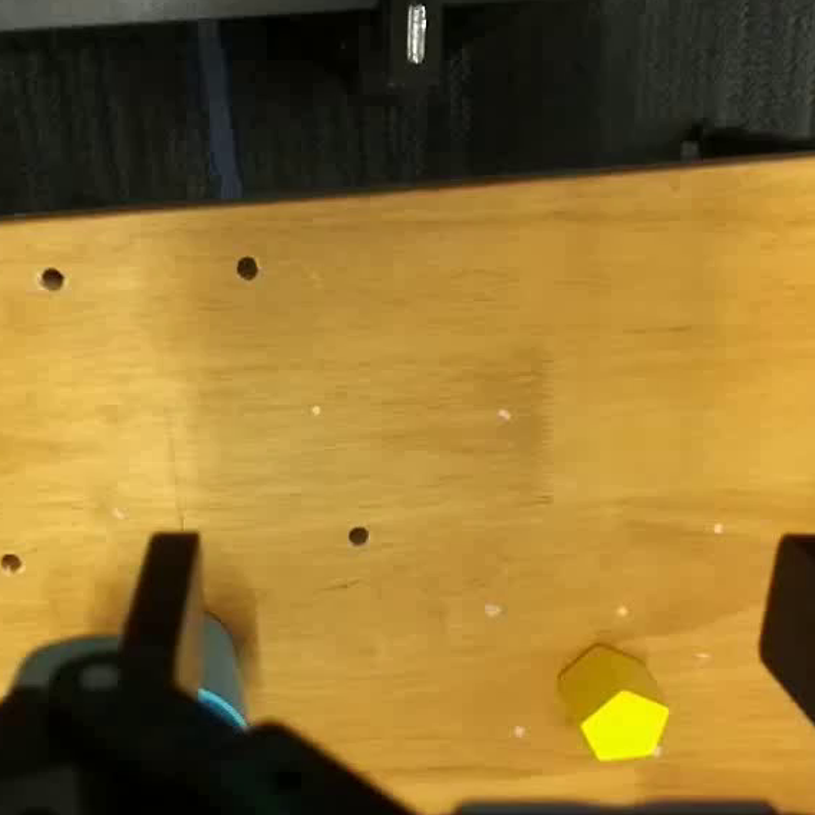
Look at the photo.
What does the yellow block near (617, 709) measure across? 0.043 metres
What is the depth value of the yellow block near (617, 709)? 0.505 metres
